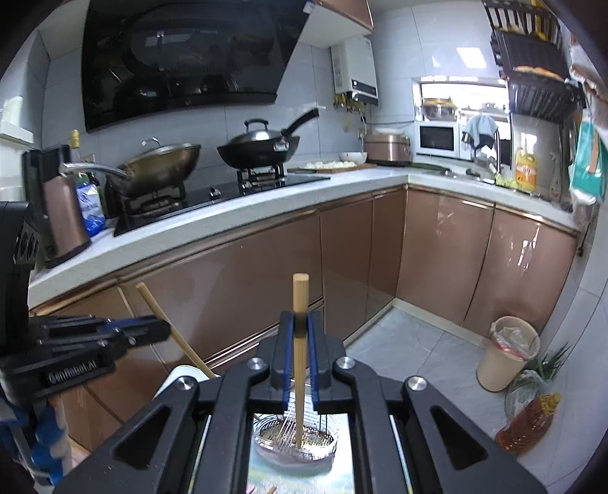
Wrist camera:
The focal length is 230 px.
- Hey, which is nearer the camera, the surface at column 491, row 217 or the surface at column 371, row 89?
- the surface at column 491, row 217
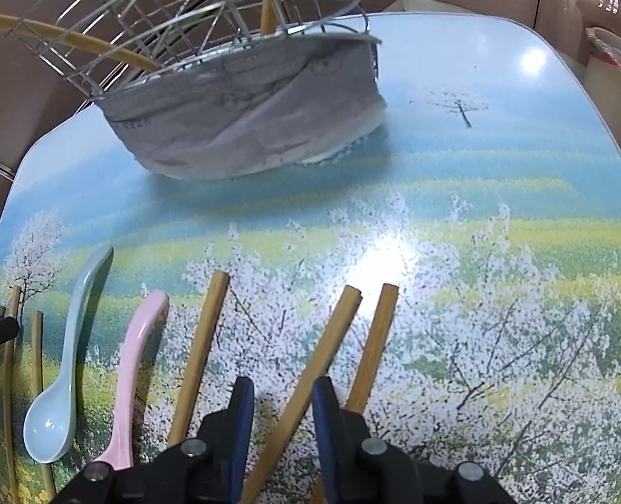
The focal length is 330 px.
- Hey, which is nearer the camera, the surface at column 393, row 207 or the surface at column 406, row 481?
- the surface at column 406, row 481
